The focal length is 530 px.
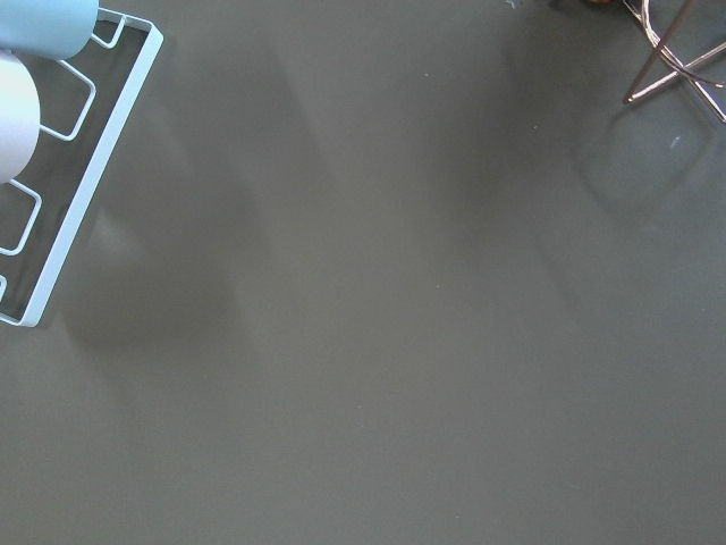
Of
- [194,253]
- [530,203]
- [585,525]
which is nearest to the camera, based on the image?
[585,525]

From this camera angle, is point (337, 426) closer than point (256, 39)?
Yes

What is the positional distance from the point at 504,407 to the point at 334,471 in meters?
0.106

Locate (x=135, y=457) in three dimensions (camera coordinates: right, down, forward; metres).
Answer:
(-0.142, 0.113, 0.328)

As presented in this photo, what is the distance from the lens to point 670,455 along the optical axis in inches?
11.24

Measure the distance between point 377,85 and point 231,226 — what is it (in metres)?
0.133

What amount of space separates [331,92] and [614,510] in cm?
30.3

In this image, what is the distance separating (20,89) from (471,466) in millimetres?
318

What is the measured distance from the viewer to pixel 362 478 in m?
0.307

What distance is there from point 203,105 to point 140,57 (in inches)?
2.30

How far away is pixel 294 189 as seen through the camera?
1.131ft

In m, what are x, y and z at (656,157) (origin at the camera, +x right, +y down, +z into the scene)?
(0.175, -0.071, 0.315)

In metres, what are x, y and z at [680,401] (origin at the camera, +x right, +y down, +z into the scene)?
(0.174, 0.069, 0.290)

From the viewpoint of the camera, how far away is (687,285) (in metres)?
0.300

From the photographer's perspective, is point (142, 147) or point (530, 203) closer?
point (530, 203)

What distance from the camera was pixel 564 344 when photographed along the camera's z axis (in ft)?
0.996

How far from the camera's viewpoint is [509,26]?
343mm

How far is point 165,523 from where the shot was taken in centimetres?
31.8

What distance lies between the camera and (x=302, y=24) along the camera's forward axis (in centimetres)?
36.5

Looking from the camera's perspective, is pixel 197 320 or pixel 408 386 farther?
pixel 197 320

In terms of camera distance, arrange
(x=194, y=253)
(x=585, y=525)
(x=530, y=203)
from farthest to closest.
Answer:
(x=194, y=253) > (x=530, y=203) > (x=585, y=525)

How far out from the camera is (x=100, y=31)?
1.269 feet

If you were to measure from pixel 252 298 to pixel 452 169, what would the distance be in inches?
5.90
